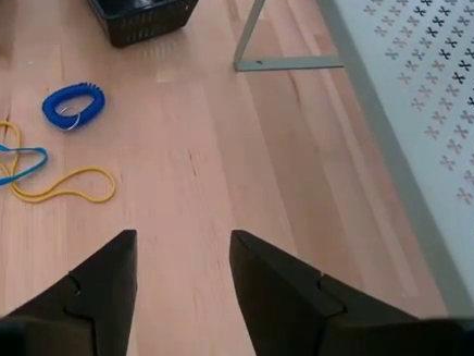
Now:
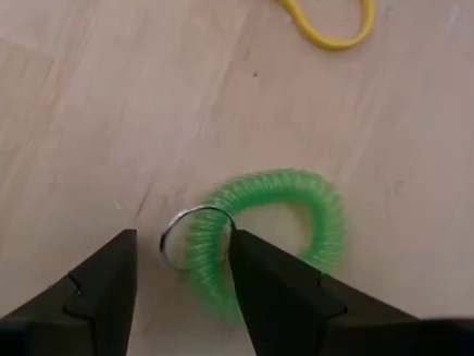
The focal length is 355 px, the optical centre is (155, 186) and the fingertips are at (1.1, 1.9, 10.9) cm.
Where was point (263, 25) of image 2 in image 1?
[73, 205]
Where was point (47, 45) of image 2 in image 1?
out of view
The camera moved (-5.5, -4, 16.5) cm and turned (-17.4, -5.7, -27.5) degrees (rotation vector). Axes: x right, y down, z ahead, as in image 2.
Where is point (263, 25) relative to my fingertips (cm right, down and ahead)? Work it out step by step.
Match in image 1: (73, 205)
Lens distortion: small
Corrected for the turn = (73, 205) rotated by (17.4, 5.7, 27.5) degrees = (132, 67)
Disparity in x = 132 − 263 = -131 px
Pixels from centre = 132 − 155 = -23 px
Depth = (focal length × move right − pixels from centre × move ahead) / disparity = (355 × (-5.5) − (-23) × 16.5) / (-131) = (-1952.5 − (-379.5)) / (-131) = -1573 / (-131) = 12.0 cm
Right of the camera = (x − centre x) × depth / focal length = (263 − 155) × 12.0 / 355 = 3.7 cm
Down from the camera = (y − centre y) × depth / focal length = (25 − 186) × 12.0 / 355 = -5.4 cm
Offset = (right, down, depth) − fingertips = (3.7, -5.4, 12.0) − (1.1, 1.9, 10.9) = (2.6, -7.3, 1.1) cm
Between the fingers? no
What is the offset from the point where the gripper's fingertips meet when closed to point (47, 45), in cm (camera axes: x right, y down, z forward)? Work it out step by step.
Match in image 1: out of view, so can't triangulate
Estimated depth ≈ 11.0 cm
Right of the camera = (x − centre x) × depth / focal length = (47 − 155) × 11.0 / 355 = -3.3 cm
Down from the camera = (y − centre y) × depth / focal length = (45 − 186) × 11.0 / 355 = -4.4 cm
Offset = (right, down, depth) − fingertips = (-3.3, -4.4, 11.0) − (1.1, 1.9, 10.9) = (-4.4, -6.3, 0.1) cm
Between the fingers? no
